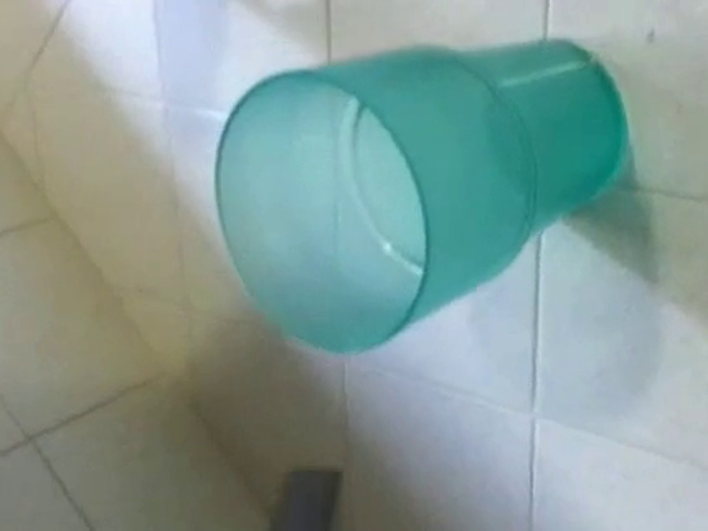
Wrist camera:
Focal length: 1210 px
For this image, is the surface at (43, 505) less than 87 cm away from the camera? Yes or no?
yes

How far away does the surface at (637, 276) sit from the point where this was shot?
approximately 46.9 cm

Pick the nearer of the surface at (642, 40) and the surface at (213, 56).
the surface at (642, 40)

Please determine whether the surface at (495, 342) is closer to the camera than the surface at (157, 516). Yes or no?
yes

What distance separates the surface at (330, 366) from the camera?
approximately 59.5 cm

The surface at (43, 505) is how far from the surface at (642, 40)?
approximately 35.5 cm

